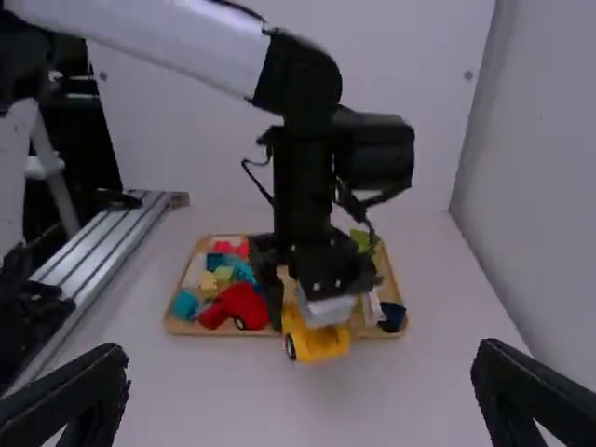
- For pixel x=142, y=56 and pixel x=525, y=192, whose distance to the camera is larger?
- pixel x=525, y=192
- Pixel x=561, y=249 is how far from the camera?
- ~0.505 metres
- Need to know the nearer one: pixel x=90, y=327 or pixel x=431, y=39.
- pixel x=90, y=327
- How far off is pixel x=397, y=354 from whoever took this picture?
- ~0.522 metres
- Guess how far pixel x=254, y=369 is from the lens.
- ~0.499 metres
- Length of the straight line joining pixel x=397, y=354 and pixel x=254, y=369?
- ~0.203 metres
